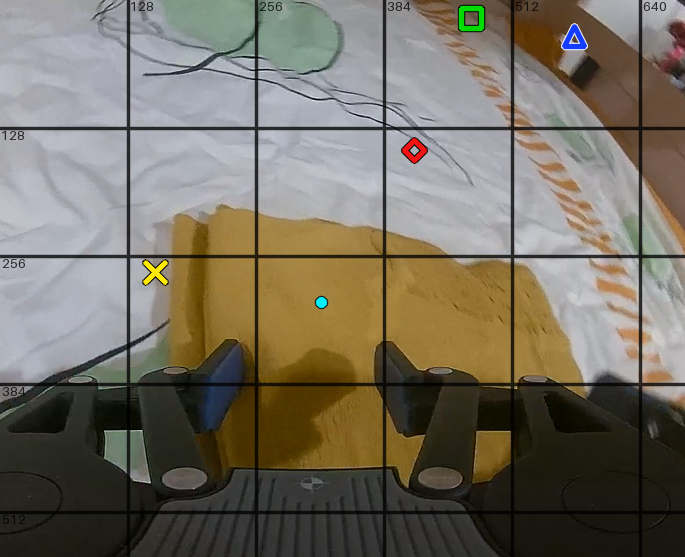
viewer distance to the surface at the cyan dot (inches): 7
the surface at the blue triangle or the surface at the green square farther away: surface at the blue triangle
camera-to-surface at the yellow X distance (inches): 7
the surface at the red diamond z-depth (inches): 14
